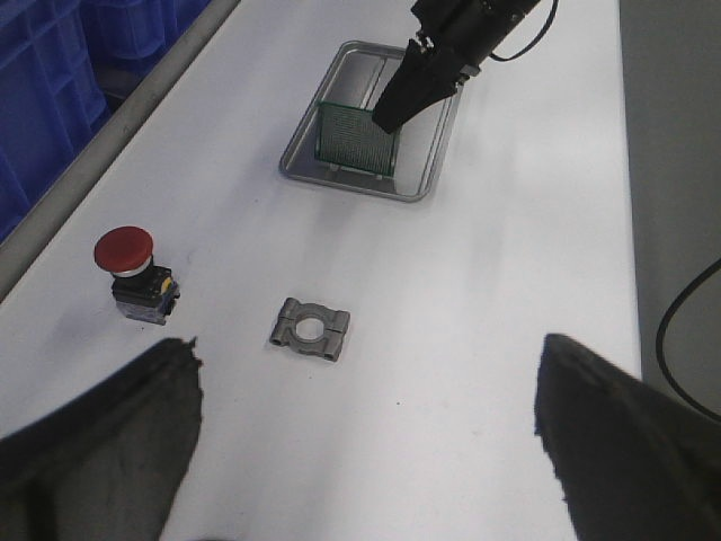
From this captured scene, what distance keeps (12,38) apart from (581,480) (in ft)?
1.334

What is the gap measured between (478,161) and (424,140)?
0.058 m

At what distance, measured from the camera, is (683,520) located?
6.6 centimetres

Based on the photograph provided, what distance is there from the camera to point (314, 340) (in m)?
0.404

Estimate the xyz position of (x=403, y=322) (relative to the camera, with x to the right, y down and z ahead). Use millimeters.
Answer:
(33, 58, 427)

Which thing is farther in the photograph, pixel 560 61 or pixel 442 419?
pixel 560 61

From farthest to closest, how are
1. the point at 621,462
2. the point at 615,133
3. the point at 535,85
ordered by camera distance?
1. the point at 535,85
2. the point at 615,133
3. the point at 621,462

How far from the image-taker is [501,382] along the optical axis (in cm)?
39.8

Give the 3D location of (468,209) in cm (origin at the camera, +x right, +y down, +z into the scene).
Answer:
(9.7, -3.5, 50.4)

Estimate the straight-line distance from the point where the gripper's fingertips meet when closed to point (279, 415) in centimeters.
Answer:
27.9

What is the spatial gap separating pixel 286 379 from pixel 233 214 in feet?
0.536

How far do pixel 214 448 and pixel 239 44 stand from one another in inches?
18.06

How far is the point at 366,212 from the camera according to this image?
0.497 metres

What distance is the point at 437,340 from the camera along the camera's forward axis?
1.372ft

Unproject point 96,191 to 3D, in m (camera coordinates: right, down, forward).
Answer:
(-0.229, -0.049, 0.484)

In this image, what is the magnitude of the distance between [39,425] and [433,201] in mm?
449

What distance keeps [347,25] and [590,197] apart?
361 millimetres

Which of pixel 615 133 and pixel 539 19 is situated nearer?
pixel 615 133

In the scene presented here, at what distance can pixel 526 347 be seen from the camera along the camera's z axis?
41.7 cm

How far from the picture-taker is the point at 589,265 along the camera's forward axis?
1.532ft

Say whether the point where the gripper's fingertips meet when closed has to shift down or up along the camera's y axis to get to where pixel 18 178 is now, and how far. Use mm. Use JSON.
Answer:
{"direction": "up", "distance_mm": 82}

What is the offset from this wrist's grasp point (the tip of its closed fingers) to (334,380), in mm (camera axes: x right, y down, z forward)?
(-19, 61, 279)

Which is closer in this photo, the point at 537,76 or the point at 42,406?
the point at 42,406

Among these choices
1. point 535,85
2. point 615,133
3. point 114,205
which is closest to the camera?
point 114,205

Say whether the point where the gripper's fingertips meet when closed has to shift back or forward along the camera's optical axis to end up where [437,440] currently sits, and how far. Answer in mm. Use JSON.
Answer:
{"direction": "forward", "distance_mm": 255}

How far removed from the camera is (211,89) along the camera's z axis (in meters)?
0.586

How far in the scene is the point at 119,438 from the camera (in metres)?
0.082
